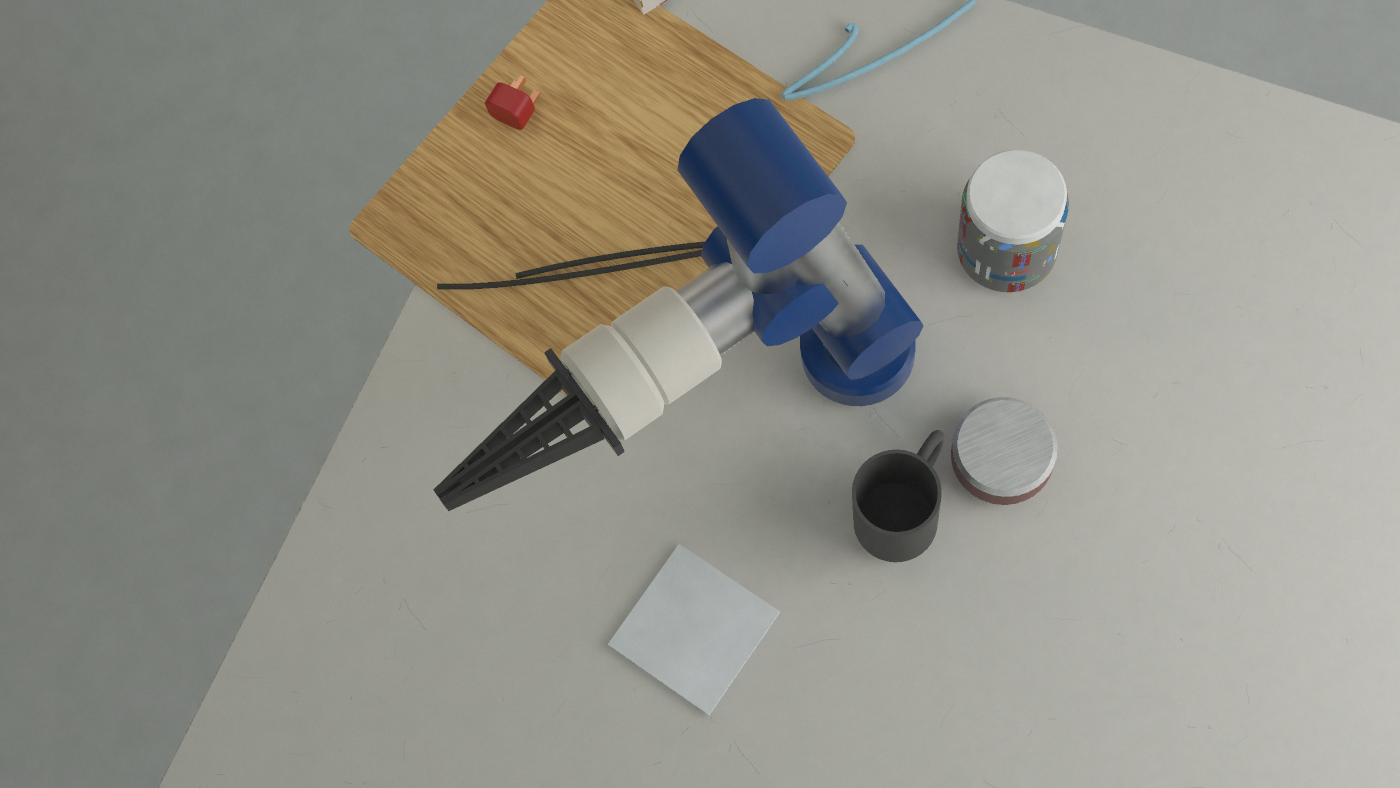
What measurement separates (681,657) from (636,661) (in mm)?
37

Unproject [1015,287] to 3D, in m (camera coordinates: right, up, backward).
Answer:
(0.269, 0.091, -1.438)

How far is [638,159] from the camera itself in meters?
1.53

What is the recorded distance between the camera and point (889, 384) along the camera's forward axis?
1.40 metres

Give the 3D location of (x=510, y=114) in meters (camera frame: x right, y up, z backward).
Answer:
(-0.171, 0.252, -1.521)

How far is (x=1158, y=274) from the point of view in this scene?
4.744ft

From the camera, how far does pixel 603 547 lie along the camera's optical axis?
141.7 cm

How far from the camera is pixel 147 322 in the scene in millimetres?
2565

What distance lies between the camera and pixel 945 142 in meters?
1.51

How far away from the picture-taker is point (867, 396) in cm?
140.8

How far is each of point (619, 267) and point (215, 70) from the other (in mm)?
1456

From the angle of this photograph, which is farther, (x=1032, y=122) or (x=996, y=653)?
(x=1032, y=122)

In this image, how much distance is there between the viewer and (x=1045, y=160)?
1.37 m

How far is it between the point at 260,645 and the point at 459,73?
142.4 cm

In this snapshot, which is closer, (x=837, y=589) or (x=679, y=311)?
(x=679, y=311)

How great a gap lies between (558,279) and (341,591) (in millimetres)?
329

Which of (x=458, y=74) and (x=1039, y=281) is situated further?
(x=458, y=74)
